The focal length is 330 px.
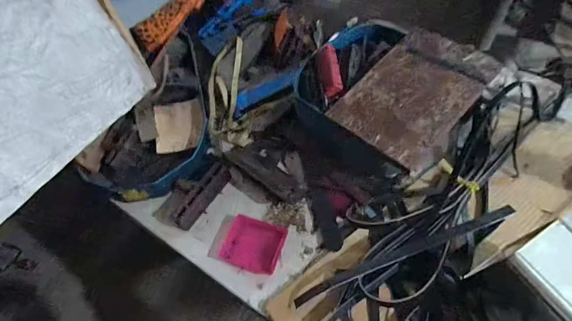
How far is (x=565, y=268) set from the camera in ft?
1.416

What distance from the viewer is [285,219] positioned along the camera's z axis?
66.0 cm

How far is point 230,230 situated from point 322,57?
37.6cm

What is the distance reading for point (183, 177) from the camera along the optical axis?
0.716m

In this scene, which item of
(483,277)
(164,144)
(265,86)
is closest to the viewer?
(483,277)

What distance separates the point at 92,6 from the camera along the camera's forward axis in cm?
57.0

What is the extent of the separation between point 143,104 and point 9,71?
0.850ft

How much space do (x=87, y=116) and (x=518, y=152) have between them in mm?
853

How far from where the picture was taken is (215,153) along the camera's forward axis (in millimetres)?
753

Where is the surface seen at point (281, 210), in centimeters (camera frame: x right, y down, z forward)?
(-0.8, 9.9, 66.7)

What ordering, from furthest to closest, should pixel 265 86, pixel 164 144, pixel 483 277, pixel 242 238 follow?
pixel 265 86 > pixel 164 144 > pixel 242 238 > pixel 483 277

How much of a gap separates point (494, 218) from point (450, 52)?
0.995ft

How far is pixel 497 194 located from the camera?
0.644 m

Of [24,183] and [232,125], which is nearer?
[24,183]

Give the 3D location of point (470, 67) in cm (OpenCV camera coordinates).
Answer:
(32.4, -16.4, 58.7)

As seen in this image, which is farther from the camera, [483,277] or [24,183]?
[483,277]

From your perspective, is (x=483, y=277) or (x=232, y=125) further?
(x=232, y=125)

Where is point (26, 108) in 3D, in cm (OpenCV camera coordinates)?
(-40.1, -8.1, 51.4)

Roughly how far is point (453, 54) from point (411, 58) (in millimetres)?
72

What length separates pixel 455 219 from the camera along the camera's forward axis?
572 mm

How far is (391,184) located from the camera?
0.658 m

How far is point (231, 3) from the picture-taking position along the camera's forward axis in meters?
0.951

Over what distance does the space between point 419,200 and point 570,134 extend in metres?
0.341
